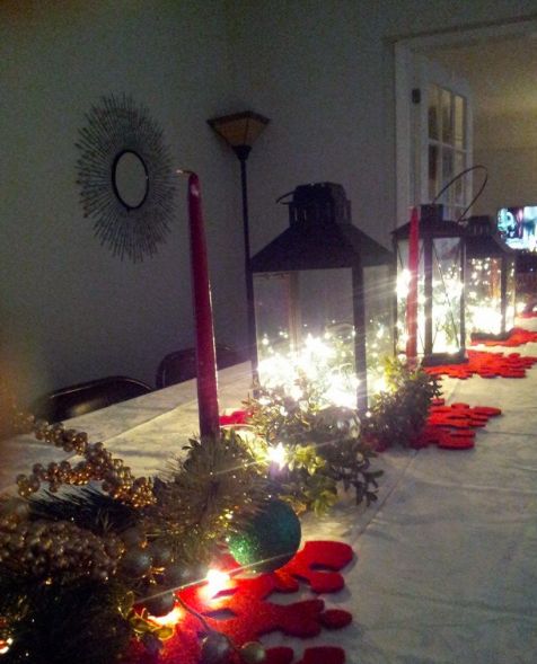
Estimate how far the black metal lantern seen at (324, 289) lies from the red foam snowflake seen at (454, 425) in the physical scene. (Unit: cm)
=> Looks like 30.0 centimetres.
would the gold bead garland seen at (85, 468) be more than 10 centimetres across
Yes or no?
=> No.
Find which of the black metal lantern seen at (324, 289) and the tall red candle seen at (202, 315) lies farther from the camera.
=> The black metal lantern, I'd say.
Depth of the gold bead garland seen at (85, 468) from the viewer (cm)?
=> Around 87.5 centimetres.
